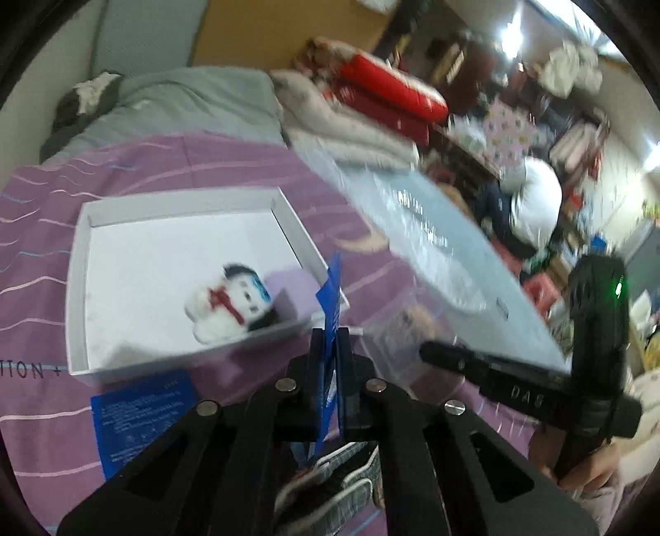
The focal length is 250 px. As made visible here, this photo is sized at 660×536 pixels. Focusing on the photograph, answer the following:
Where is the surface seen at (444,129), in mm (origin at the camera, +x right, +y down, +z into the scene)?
(1072, -1292, 1871)

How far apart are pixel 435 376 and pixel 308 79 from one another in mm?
889

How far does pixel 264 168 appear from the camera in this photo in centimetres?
37.0

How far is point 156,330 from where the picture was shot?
189mm

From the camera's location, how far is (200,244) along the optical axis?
26.8 centimetres

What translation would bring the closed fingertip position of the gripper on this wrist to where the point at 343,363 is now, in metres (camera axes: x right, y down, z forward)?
(0.007, 0.000, -0.039)

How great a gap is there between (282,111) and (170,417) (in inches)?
34.56

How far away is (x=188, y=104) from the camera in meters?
0.474

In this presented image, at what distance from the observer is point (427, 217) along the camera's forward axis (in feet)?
2.647

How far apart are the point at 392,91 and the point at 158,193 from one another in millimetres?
706

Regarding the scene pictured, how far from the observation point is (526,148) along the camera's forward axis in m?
1.755

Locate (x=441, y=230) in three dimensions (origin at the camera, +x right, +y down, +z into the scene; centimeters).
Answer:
(38.3, -13.8, 78.3)

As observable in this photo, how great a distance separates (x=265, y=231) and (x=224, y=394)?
0.215 metres

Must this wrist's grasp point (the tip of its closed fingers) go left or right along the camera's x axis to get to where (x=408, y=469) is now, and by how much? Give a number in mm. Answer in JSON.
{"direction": "right", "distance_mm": 19}

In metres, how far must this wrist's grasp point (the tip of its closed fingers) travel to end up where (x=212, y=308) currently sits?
0.114

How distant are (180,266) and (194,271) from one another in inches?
0.69

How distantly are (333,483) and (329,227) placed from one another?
302 millimetres

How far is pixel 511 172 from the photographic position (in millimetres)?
1245

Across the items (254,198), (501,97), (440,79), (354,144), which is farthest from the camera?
(440,79)

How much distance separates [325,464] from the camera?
12.9 centimetres

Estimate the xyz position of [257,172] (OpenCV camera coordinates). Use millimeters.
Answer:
(-107, -152, 358)

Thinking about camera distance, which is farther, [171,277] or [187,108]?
[187,108]

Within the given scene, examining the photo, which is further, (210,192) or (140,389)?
(210,192)

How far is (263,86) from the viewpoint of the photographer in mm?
662

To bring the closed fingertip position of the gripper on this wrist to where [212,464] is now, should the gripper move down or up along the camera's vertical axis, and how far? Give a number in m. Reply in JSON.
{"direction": "down", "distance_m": 0.017}

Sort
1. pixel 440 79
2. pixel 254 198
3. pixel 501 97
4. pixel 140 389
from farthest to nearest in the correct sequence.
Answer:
pixel 440 79 > pixel 501 97 > pixel 254 198 > pixel 140 389

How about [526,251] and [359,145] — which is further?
[526,251]
